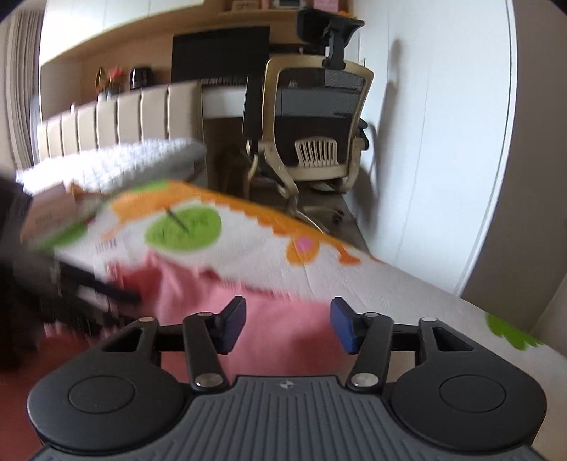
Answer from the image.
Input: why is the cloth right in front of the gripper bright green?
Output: it isn't, it's pink
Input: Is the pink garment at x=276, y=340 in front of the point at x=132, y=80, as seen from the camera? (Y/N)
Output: Y
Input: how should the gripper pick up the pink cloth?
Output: pinch a raised fold and lift gently
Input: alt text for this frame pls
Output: A black gripper reaches toward a crumpled pink cloth on a bed, with an office chair in the background.
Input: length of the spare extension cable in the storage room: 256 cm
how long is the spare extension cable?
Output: 256 cm
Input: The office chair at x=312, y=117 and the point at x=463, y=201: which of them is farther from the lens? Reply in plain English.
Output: Of the office chair at x=312, y=117 and the point at x=463, y=201, the one sitting further away is the office chair at x=312, y=117.
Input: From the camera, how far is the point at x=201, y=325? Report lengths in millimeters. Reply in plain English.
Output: The camera sees the point at x=201, y=325 at a depth of 86 millimeters.
